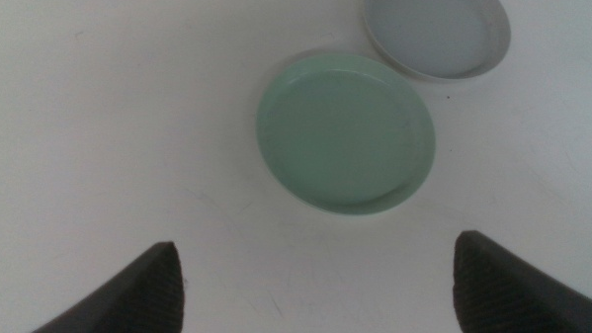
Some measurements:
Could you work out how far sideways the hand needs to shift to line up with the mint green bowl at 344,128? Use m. 0.036 m right.
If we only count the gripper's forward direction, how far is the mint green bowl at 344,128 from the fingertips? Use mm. Approx. 344 mm.
